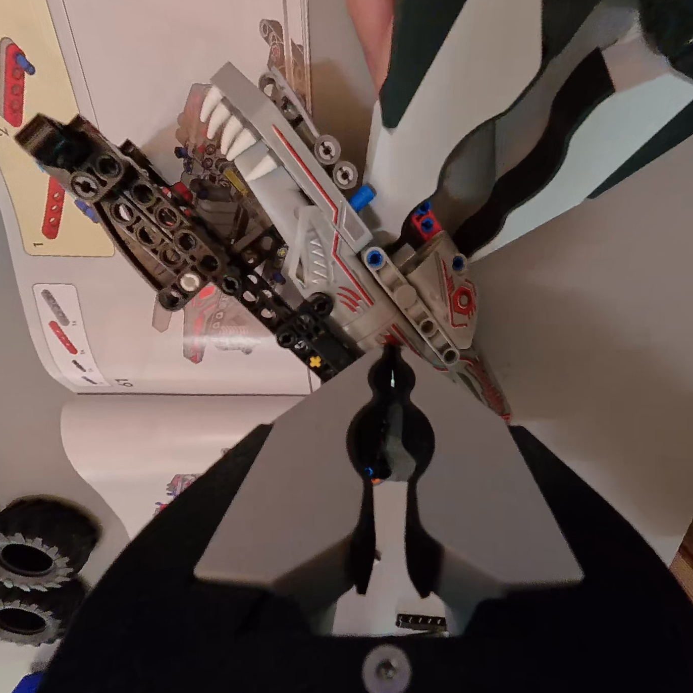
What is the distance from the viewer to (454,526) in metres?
0.068

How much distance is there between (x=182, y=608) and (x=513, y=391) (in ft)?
0.661

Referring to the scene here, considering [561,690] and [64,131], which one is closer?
[561,690]

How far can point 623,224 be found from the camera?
0.603ft

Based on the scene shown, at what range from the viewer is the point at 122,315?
8.04 inches

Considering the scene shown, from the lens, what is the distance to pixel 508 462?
0.081 metres

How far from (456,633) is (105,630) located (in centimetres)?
5.8

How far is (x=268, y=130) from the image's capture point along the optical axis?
123mm

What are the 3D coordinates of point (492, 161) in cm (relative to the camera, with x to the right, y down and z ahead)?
(6.3, -7.7, 17.7)

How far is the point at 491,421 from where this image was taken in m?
0.094

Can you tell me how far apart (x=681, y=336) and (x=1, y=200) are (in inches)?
12.82

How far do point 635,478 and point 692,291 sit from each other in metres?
0.127

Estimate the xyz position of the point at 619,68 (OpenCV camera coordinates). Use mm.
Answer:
(71, -71, 107)

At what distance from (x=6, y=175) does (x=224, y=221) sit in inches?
3.48

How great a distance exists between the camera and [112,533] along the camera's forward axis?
27.0 centimetres

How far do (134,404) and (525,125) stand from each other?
21.5cm

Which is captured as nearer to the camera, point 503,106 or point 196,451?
point 503,106

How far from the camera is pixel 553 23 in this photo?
0.138 m

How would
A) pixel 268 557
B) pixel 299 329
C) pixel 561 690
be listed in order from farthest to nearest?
pixel 299 329 → pixel 268 557 → pixel 561 690

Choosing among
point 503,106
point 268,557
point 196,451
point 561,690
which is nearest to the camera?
point 561,690

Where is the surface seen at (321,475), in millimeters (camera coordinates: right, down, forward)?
(-5, 27, 82)

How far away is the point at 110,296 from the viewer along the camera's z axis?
0.202m

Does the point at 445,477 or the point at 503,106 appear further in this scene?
the point at 503,106
